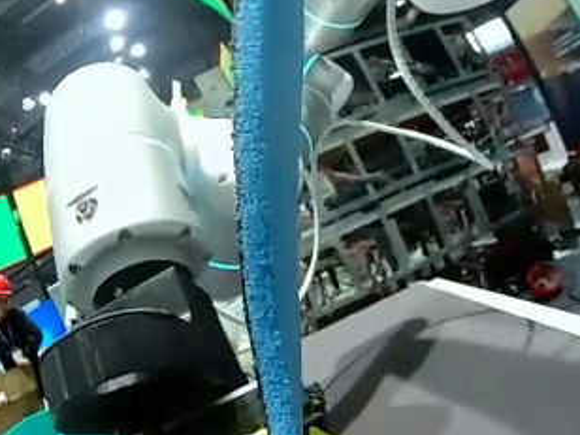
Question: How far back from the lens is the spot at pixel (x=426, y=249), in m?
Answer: That's 2.399 m.

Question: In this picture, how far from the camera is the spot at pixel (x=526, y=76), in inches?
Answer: Roughly 175.5 in.

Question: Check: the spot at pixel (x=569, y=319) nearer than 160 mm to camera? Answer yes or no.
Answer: no

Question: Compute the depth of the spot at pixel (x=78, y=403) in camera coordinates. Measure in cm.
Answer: 11.1 cm from the camera.

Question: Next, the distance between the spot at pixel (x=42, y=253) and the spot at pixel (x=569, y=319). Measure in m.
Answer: approx 7.853 m

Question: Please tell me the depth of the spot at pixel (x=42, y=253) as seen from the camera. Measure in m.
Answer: About 6.444 m.

